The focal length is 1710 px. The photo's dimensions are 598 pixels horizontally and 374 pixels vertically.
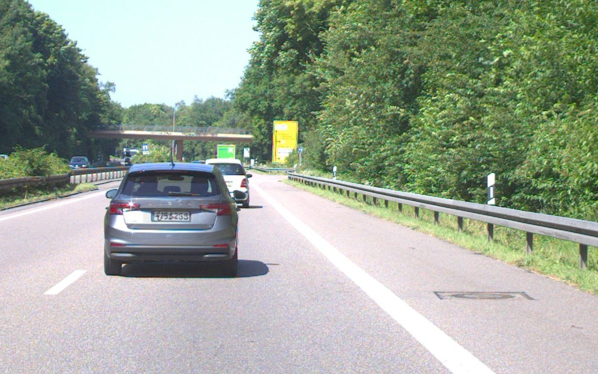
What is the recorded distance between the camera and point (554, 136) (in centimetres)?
3154

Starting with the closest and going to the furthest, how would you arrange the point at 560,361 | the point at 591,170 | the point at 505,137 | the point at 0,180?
the point at 560,361
the point at 591,170
the point at 505,137
the point at 0,180

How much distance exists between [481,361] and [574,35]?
74.5 feet

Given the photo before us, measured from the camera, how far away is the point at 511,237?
32.2m

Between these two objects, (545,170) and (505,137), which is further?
(505,137)

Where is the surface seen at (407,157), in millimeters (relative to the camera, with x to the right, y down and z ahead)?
(3616, -977, 57309)

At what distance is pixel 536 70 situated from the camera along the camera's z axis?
116 ft

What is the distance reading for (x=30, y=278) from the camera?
21.2 meters

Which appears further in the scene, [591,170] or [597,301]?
[591,170]

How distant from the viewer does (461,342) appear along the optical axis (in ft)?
47.3

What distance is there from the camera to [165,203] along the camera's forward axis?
796 inches

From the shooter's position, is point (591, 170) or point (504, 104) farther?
point (504, 104)

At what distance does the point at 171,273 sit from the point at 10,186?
30.3 metres

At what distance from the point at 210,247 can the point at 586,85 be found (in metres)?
14.6

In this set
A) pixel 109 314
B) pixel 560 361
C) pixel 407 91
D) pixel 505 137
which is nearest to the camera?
pixel 560 361

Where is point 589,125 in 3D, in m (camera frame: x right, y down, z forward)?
(5.23, -1.11, 30.95)

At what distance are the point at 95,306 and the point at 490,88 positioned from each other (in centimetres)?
2456

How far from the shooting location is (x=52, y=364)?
12.6 m

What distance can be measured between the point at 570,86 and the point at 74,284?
665 inches

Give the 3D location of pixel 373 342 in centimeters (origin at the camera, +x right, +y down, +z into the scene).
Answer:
(63, 129, 1433)

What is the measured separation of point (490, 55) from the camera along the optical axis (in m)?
41.7

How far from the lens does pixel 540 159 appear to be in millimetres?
33333

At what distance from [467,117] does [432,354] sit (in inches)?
1147
